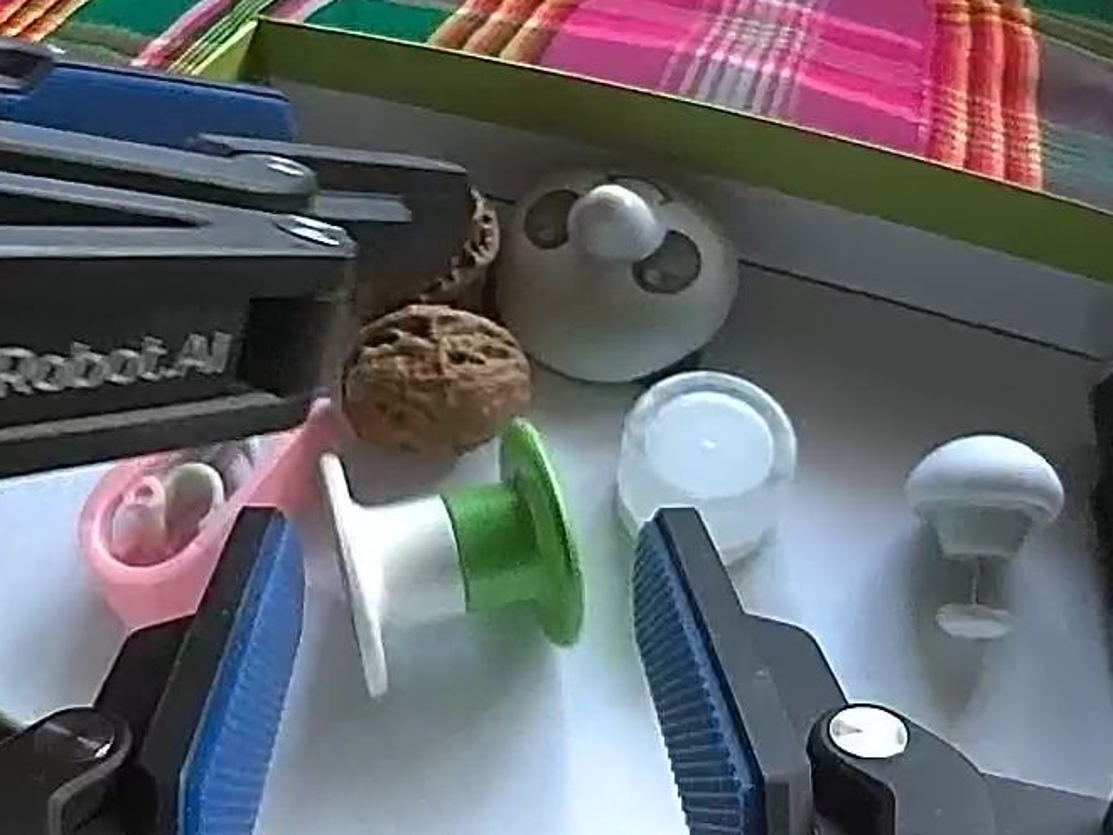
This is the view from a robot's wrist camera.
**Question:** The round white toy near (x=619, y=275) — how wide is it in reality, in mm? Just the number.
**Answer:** 42

